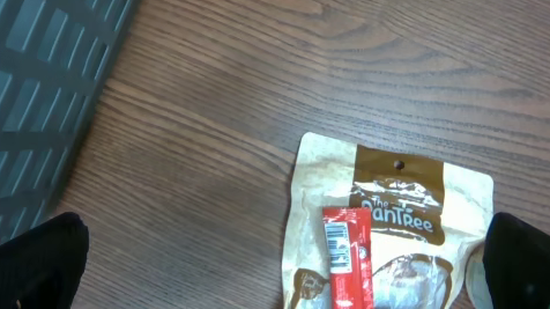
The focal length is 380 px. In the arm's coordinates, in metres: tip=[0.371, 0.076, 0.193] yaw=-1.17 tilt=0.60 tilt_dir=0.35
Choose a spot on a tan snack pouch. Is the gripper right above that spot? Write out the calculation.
Tan snack pouch: pixel (425, 197)
Going straight down, the gripper lands at: (267, 182)
Gap right in the picture ≈ 0.118 m
Gap up in the picture ≈ -0.009 m
Picture right, in the arm's axes = (cos(yaw), sin(yaw)) = (cos(-1.17), sin(-1.17)) = (0.390, -0.921)
Picture up, in the arm's axes = (-sin(yaw), cos(yaw)) = (0.921, 0.390)
Move = gap right * picture right + gap up * picture up = 0.118 * (0.390, -0.921) + (-0.009) * (0.921, 0.390) = (0.038, -0.112) m
Target = tip + move = (0.371, 0.076) + (0.038, -0.112) = (0.409, -0.036) m
Length of the move = sqrt(0.038^2 + (-0.112)^2) = 0.118 m
Lined up (within 0.02 m)? 0.118 >= 0.02, so no
